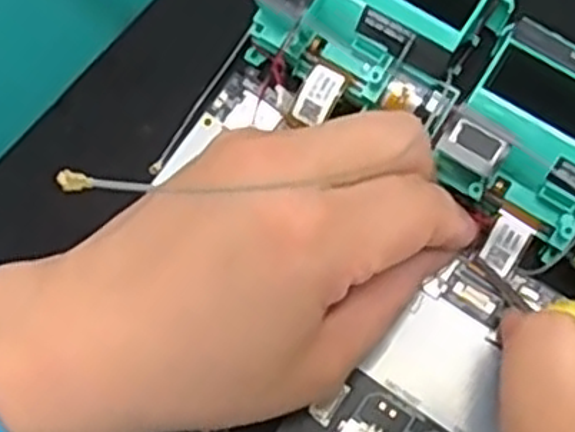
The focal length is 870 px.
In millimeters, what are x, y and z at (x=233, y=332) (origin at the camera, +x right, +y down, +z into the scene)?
(-13, 28, 211)

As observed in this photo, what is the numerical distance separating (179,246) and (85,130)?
9.9 cm

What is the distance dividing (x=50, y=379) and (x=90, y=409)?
0.040ft

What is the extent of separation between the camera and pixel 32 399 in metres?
0.219

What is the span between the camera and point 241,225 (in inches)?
8.23

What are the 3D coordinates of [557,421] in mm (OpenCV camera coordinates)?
(61, 46, 196)

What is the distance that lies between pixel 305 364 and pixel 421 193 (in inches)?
2.13

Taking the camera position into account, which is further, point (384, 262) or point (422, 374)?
point (422, 374)

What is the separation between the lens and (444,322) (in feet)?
0.881

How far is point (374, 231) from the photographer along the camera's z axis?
21.6 cm

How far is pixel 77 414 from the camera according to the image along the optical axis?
0.220 meters

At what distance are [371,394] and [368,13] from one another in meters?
0.115

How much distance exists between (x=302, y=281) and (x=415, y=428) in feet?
0.269

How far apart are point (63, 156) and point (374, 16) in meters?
0.116

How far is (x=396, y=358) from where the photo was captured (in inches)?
10.55

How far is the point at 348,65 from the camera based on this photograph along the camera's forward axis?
272 mm

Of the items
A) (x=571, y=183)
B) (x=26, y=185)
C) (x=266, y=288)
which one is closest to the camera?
(x=266, y=288)

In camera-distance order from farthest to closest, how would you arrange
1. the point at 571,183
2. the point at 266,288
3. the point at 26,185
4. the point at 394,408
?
1. the point at 26,185
2. the point at 394,408
3. the point at 571,183
4. the point at 266,288

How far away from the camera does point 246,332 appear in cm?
21.0

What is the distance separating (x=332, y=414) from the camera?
0.264 meters

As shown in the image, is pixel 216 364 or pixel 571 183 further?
pixel 571 183

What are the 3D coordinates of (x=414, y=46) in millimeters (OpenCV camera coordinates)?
(38, -51, 254)

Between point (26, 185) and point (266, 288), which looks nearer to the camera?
point (266, 288)
